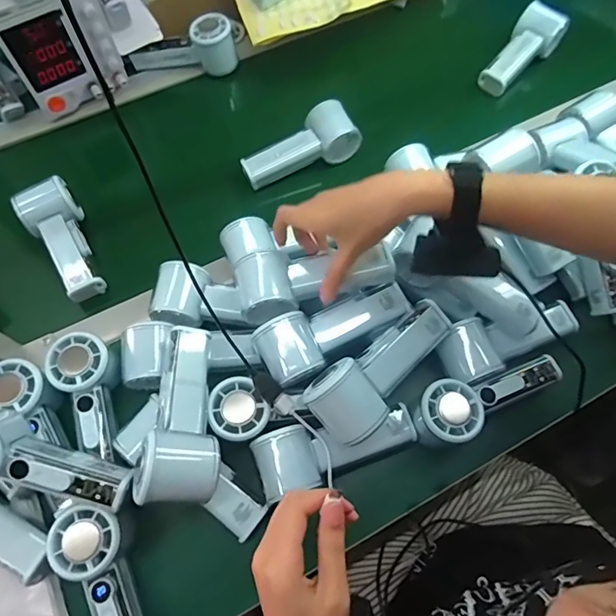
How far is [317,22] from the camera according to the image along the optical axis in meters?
0.632

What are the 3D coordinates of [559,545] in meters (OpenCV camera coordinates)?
(0.288, 0.272, 0.531)

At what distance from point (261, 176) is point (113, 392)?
0.309 m

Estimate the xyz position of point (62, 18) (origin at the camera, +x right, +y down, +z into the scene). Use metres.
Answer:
(-0.297, -0.350, 0.560)

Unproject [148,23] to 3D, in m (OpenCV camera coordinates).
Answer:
(-0.224, -0.398, 0.649)

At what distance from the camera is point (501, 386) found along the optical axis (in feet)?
1.468

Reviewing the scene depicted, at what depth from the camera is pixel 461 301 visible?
477mm

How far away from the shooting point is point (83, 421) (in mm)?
430

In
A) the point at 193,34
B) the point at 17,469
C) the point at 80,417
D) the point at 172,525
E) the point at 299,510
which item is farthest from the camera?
the point at 193,34

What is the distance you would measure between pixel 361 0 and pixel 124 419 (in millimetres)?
736

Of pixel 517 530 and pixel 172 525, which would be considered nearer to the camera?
pixel 172 525

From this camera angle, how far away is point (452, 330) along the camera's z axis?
446mm

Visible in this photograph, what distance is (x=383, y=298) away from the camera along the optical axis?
1.514ft

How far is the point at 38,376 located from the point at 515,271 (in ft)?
1.663

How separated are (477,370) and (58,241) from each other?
479 mm

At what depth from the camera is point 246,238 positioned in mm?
510

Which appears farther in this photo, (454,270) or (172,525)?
(172,525)

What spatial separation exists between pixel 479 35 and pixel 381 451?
0.888 meters

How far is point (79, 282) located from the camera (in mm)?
517

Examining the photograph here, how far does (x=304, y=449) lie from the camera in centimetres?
42.1

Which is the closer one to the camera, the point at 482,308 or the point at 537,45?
the point at 482,308

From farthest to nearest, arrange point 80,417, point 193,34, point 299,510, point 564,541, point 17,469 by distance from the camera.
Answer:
1. point 193,34
2. point 564,541
3. point 80,417
4. point 17,469
5. point 299,510

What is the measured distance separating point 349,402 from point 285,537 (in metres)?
0.132
